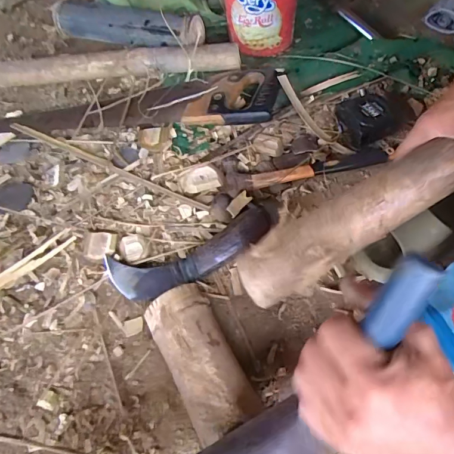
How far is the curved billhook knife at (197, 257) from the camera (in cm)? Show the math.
Opposite edges: (110, 281), (276, 221)
Physical span parallel to the image plane ≈ 23.2 cm
Span in the image = √((276 − 110)² + (281 − 221)²) = 177 px
Focal length ≈ 390 px
Distance from the camera = focal length × physical span / span in the image = 390 × 23.2 / 177 = 51.1 cm
